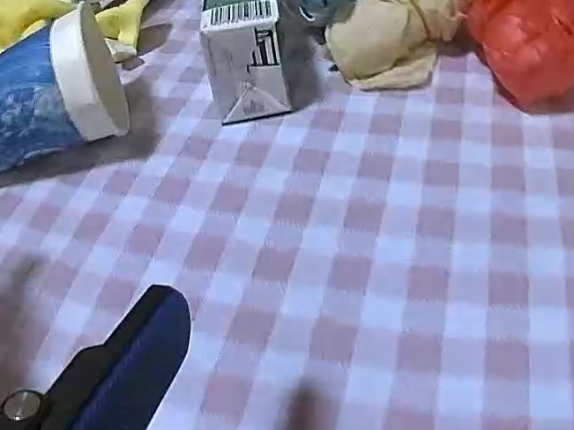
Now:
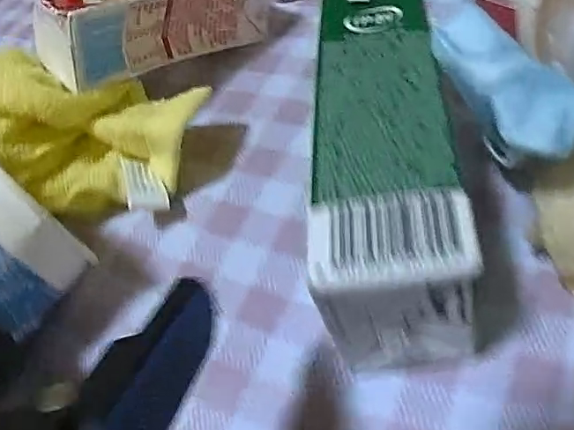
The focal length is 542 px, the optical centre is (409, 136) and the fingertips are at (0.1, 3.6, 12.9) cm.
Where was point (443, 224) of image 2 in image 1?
[263, 8]
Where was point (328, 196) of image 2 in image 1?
[211, 6]
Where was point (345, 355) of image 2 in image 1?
[219, 111]
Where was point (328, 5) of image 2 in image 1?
out of view
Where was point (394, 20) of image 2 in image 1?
out of view
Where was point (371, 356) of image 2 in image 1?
[233, 107]
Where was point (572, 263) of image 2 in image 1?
[345, 58]
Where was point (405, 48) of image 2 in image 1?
out of view
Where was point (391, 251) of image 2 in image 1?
[238, 17]
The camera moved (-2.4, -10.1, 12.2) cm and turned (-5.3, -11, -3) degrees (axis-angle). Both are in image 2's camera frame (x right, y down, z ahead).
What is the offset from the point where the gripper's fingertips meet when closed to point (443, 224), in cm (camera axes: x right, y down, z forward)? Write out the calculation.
In image 1: (263, 8)
Lens distortion: small
Corrected for the turn = (263, 8) rotated by (5.3, 11, 3) degrees = (376, -46)
Disparity in y = -46 − 224 = -270 px
Pixels from centre = -46 − 136 = -182 px
Depth = (focal length × move down − pixels from centre × move ahead) ÷ disparity = (542 × (-10.1) − (-182) × 12.2) ÷ (-270) = (-5474.2 − (-2220.4)) ÷ (-270) = -3253.8 ÷ (-270) = 12.1 cm
Right of the camera = (x − centre x) × depth ÷ focal length = (443 − 409) × 12.1 ÷ 542 = 0.8 cm
Down from the camera = (y − centre y) × depth ÷ focal length = (224 − 136) × 12.1 ÷ 542 = 2.0 cm
From the fingertips = (right, down, depth) − fingertips = (0.8, 2.0, 12.1) − (0.1, 3.6, 12.9) = (0.7, -1.6, -0.8) cm
Between the fingers? no
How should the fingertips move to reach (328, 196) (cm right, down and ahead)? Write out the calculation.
In image 1: (211, 6)
Lens distortion: large, but it has little effect on this depth
Corrected for the turn = (211, 6) rotated by (5.3, 11, 3) degrees = (327, -48)
Disparity in y = -48 − 196 = -244 px
Pixels from centre = -48 − 136 = -184 px
Depth = (focal length × move down − pixels from centre × move ahead) ÷ disparity = (542 × (-10.1) − (-184) × 12.2) ÷ (-244) = (-5474.2 − (-2244.8)) ÷ (-244) = -3229.4 ÷ (-244) = 13.2 cm
Right of the camera = (x − centre x) × depth ÷ focal length = (328 − 409) × 13.2 ÷ 542 = -2.0 cm
Down from the camera = (y − centre y) × depth ÷ focal length = (196 − 136) × 13.2 ÷ 542 = 1.5 cm
From the fingertips = (right, down, depth) − fingertips = (-2.0, 1.5, 13.2) − (0.1, 3.6, 12.9) = (-2.1, -2.1, 0.3) cm
Between the fingers? no
